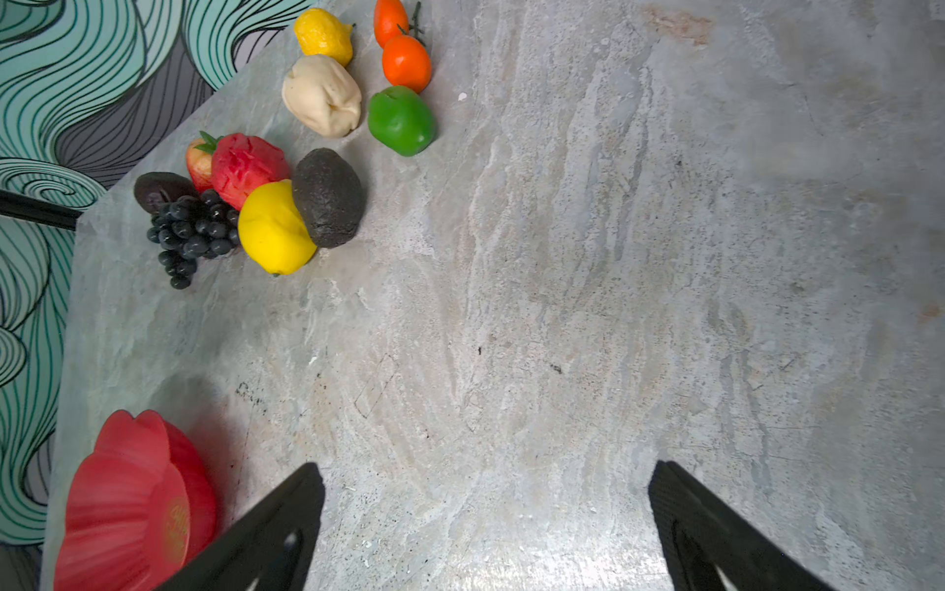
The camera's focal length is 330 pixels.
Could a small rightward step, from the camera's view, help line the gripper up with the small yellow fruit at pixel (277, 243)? no
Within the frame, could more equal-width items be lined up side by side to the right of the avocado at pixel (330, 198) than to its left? yes
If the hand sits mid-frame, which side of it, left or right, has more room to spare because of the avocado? right
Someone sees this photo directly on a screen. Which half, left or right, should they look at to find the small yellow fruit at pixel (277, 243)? left
